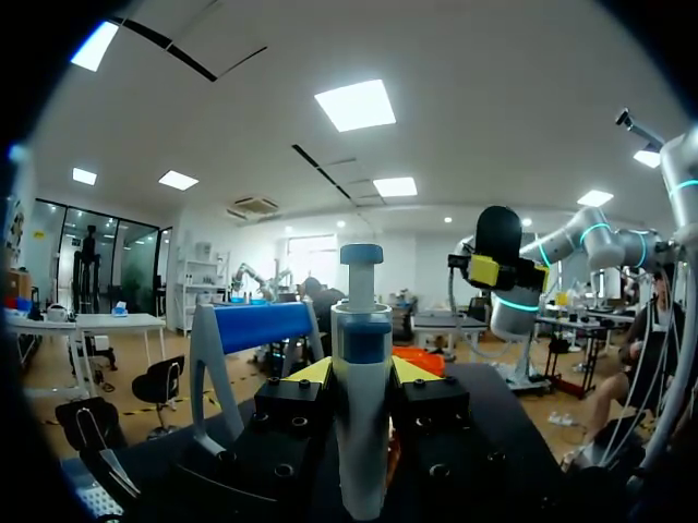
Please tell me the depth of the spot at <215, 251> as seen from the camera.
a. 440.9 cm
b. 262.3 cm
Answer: a.
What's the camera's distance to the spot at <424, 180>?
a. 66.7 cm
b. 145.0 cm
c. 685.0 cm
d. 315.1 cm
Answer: d.
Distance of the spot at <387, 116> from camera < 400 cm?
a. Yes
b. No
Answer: a.
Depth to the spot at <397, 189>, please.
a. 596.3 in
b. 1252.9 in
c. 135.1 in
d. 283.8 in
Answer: c.
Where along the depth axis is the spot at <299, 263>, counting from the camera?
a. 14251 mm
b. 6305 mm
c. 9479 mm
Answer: b.
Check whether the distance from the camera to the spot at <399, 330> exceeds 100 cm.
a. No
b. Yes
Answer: b.
